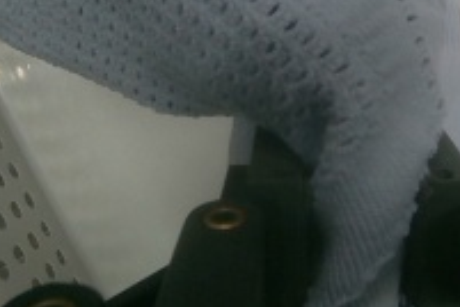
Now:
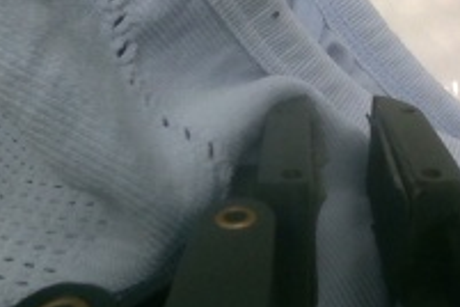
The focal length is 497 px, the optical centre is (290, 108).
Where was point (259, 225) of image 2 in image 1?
on the gripper
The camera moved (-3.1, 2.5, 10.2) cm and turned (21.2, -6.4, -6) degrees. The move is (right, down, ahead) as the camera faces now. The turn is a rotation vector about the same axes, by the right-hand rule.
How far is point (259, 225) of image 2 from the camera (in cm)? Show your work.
Same point in image 1: it moves with the camera, so can't triangulate
Depth ≈ 7.0 cm
